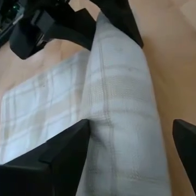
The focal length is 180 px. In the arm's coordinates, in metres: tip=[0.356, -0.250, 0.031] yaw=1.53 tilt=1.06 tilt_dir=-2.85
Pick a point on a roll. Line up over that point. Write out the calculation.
Roll: pixel (118, 98)
Spot straight below the gripper: (131, 130)
Gap right in the image ≈ -0.004 m
Gap up in the image ≈ 0.022 m
Image right, in the arm's axes = (cos(yaw), sin(yaw)) = (cos(1.53), sin(1.53)) = (0.041, 0.999)
Image up, in the arm's axes = (-sin(yaw), cos(yaw)) = (-0.999, 0.041)
Move = gap right × image right + gap up × image up = -0.004 × (0.041, 0.999) + 0.022 × (-0.999, 0.041) = (-0.022, -0.003) m
Goal = tip + move = (0.356, -0.250) + (-0.022, -0.003) = (0.334, -0.253) m
Distance to move = √((-0.022)² + (-0.003)²) = 0.022 m
Already lined up (within 0.02 m)? 0.022 ≥ 0.02, so no
